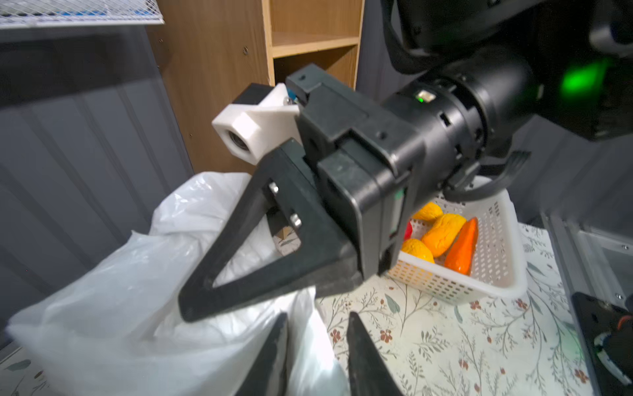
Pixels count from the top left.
Prompt: Distance between end-effector fingertips and the white plastic bag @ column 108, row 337 (centimetres)?
Response: 8.5 centimeters

Prompt: Distance, please: fingertips to the slotted basket @ column 497, row 278. (in centimetres)
Response: 35.0 centimeters

Prompt: Report fingertip-to-carrot range. (in centimetres)
Response: 37.5 centimeters

